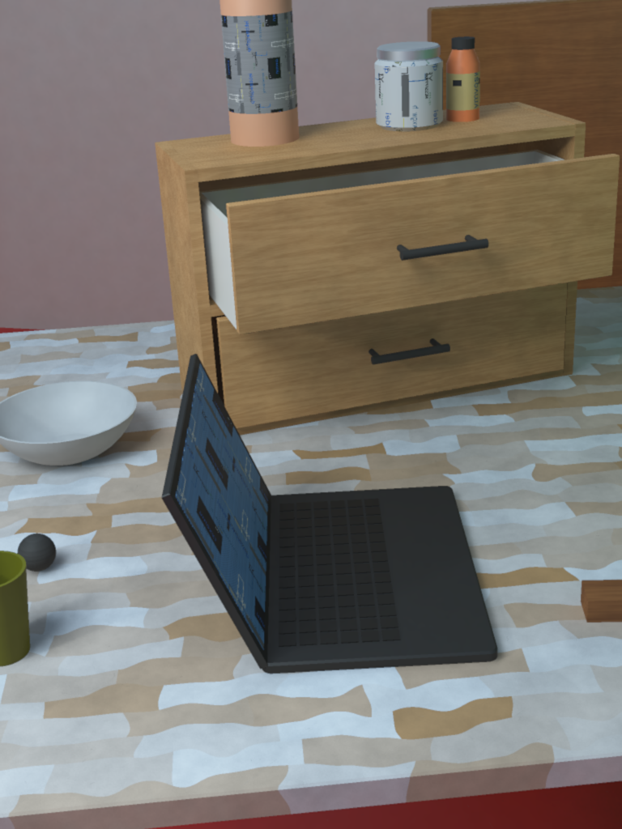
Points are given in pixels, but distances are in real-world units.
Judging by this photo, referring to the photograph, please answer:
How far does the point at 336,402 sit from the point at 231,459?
0.328 meters

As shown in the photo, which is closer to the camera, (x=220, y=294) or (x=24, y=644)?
(x=24, y=644)

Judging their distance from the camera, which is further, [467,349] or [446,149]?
[467,349]

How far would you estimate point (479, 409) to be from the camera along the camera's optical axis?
58.61 inches

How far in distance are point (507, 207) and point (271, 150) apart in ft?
0.978

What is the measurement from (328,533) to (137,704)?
0.997ft

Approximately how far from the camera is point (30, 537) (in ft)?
3.828

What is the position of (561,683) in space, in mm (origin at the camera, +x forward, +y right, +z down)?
(972, 217, 234)

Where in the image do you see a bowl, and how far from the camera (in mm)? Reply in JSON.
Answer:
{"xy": [65, 421], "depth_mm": 1489}

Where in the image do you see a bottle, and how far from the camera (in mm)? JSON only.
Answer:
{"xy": [462, 81], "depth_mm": 1458}

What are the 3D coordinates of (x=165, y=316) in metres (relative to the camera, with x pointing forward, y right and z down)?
(4.364, -0.567, -0.383)

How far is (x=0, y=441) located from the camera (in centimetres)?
136.3

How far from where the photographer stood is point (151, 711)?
96.6 centimetres

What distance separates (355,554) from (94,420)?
0.488m

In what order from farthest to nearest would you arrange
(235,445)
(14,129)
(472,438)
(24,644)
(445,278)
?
(14,129) > (472,438) > (445,278) > (235,445) > (24,644)

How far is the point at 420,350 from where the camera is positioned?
1.434 metres

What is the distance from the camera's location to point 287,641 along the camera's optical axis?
40.35 inches

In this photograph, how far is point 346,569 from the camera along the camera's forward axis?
1.129m

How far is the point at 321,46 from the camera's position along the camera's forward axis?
3.770 metres
